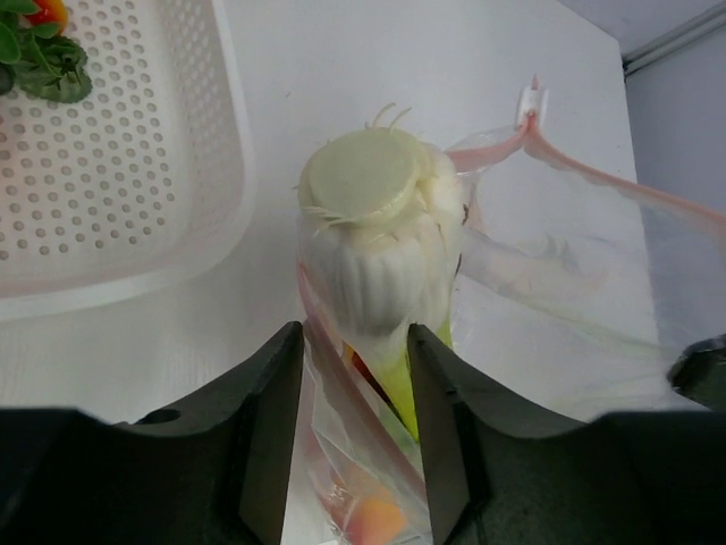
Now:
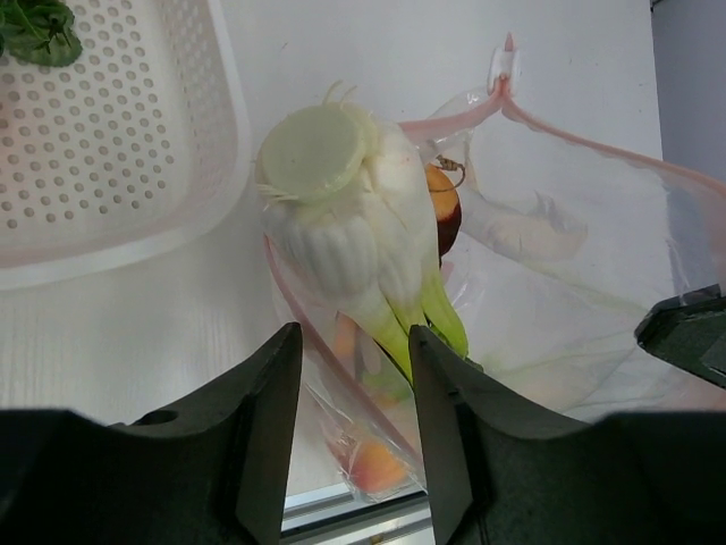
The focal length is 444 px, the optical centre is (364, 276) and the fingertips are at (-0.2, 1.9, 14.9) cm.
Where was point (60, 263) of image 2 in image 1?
[55, 296]
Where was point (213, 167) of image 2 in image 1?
[215, 206]
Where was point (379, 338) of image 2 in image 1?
[385, 380]
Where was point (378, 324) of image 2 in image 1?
[391, 363]
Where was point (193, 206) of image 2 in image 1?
[191, 243]
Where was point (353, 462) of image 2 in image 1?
[348, 519]
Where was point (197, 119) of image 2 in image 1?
[202, 158]
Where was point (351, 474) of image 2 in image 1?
[345, 531]
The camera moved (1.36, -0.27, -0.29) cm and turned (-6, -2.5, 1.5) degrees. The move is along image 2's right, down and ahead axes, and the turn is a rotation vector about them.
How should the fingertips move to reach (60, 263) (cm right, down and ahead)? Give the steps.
Same point in image 1: (55, 296)
Lens distortion: small
With the camera's turn undone = (55, 296) rotated by (6, 2.5, -1.5) degrees = (83, 257)
Shift in x = 83 - 60 = 23 px
Pixels from centre = 83 - 364 = -281 px
Depth = (focal length * move right - pixels from centre * move ahead) / shift = (444 * 1.36 - (-281) * (-0.29)) / 23 = (603.84 - 81.49) / 23 = 522.35 / 23 = 22.7 cm
Right of the camera ~ -15.8 cm
Down from the camera ~ -0.7 cm
Offset = (right, down, depth) - fingertips = (-15.8, -0.7, 22.7) - (-0.2, 1.9, 14.9) = (-15.6, -2.6, 7.8) cm
Between the fingers? no
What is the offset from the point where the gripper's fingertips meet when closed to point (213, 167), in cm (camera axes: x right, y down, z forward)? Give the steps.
Same point in image 1: (215, 206)
Lens distortion: small
With the camera's turn undone = (215, 206) rotated by (6, 2.5, -1.5) degrees = (231, 162)
Shift in x = 231 - 213 = 18 px
Pixels from centre = 231 - 364 = -133 px
Depth = (focal length * move right - pixels from centre * move ahead) / shift = (444 * 1.36 - (-133) * (-0.29)) / 18 = (603.84 - 38.57) / 18 = 565.27 / 18 = 31.4 cm
Right of the camera ~ -10.8 cm
Down from the camera ~ -7.8 cm
Offset = (right, down, depth) - fingertips = (-10.8, -7.8, 31.4) - (-0.2, 1.9, 14.9) = (-10.6, -9.7, 16.5) cm
Between the fingers? no
